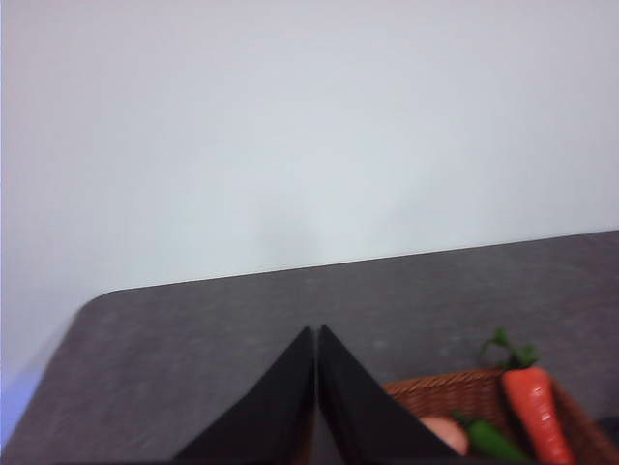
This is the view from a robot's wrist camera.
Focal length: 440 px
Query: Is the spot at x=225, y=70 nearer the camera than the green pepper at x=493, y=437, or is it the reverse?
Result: the green pepper at x=493, y=437
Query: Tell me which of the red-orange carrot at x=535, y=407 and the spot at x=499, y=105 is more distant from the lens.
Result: the spot at x=499, y=105
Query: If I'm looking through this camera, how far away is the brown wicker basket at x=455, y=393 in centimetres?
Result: 45.8 cm
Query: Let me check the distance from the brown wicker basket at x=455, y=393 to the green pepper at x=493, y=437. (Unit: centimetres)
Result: 5.7 cm
